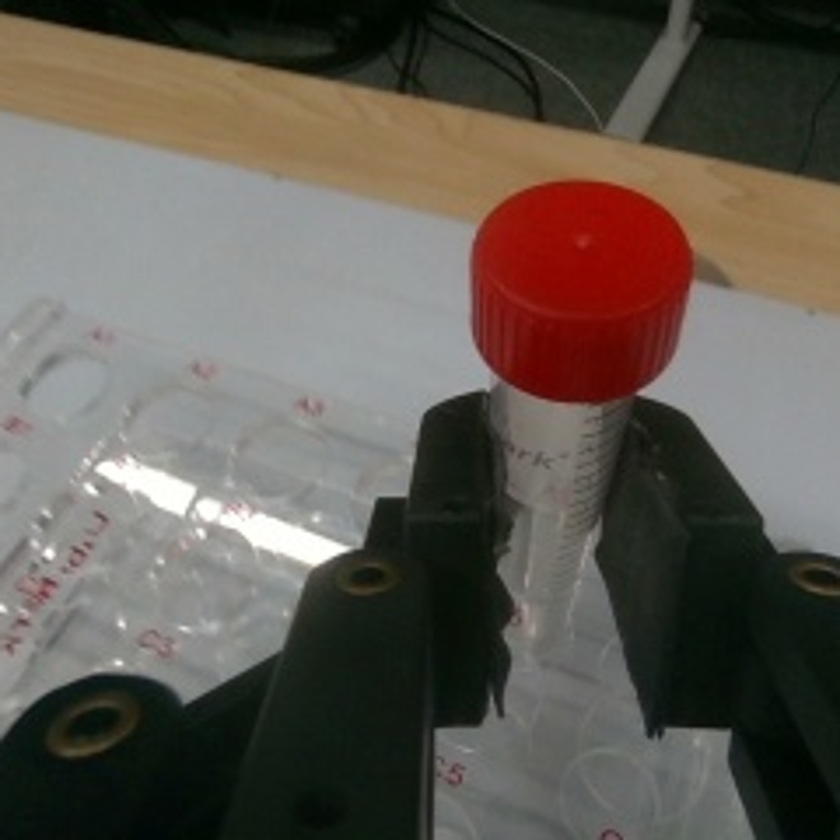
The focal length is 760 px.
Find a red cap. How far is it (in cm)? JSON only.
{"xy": [582, 253], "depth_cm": 6.1}
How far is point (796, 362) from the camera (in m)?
0.235
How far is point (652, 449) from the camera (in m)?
0.084
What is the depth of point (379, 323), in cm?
24.8
